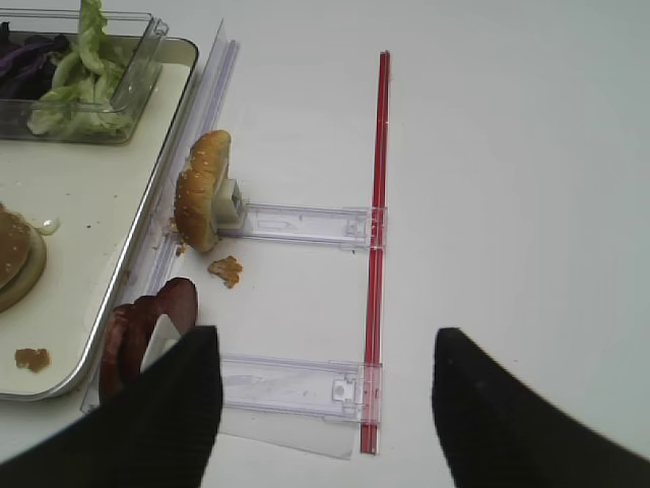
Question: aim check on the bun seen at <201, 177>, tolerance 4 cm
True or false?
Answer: false

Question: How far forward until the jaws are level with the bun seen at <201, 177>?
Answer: 22.4 cm.

